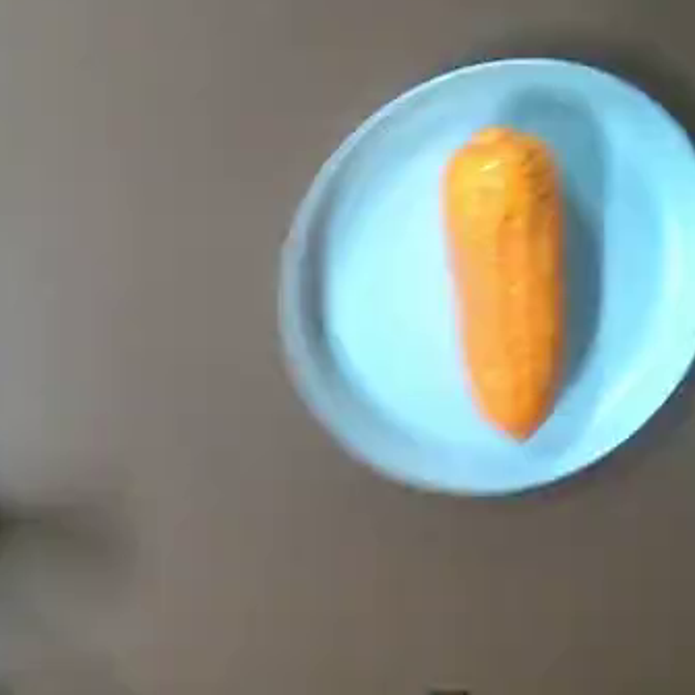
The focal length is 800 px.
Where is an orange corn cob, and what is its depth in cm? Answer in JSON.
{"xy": [499, 187], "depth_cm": 30.3}
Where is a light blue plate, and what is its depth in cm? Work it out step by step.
Pixel: (371, 336)
Opposite edges: (338, 439), (665, 111)
Size in the image = sqrt((665 - 338)**2 + (439 - 111)**2) = 463 px
Real size ~ 19.0 cm
Depth = focal length * real size / size in the image = 800 * 19.0 / 463 = 32.8 cm
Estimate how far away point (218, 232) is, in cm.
35.2
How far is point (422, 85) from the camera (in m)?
0.318
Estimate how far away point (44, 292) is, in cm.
36.0
